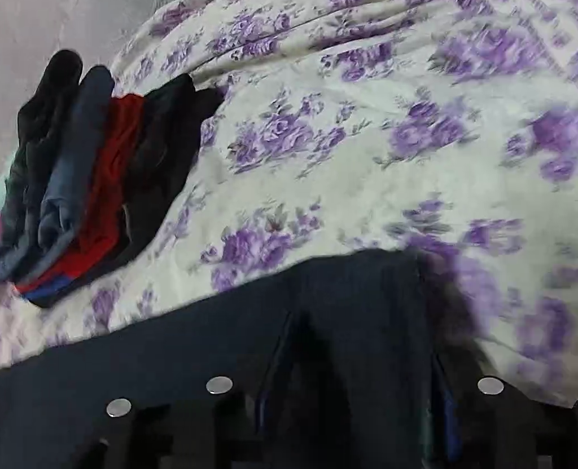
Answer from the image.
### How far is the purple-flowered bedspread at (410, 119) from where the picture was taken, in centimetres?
16.2

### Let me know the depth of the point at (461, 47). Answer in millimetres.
175

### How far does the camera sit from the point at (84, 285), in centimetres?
25.9

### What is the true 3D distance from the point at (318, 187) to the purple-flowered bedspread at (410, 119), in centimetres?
5.9

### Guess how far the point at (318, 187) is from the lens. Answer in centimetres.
16.6

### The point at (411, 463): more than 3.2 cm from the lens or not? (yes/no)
yes

